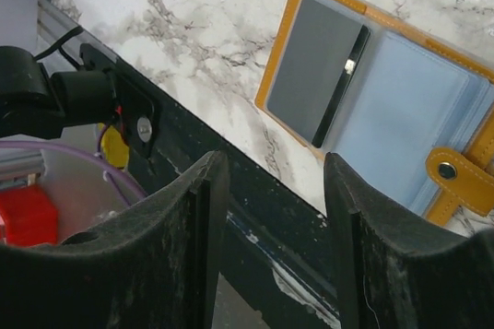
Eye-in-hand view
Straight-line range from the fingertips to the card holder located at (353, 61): 0.11 metres.
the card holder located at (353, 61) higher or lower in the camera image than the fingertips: Higher.
